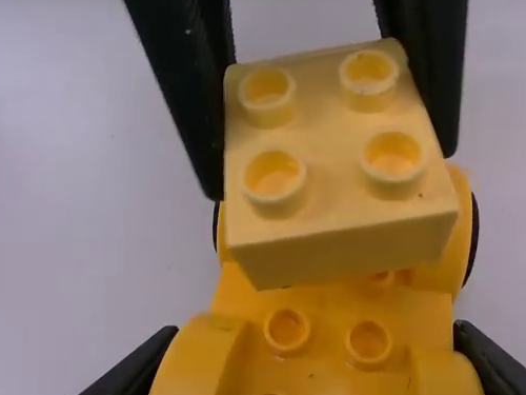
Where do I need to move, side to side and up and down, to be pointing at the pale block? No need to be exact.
0 cm right / 5 cm up
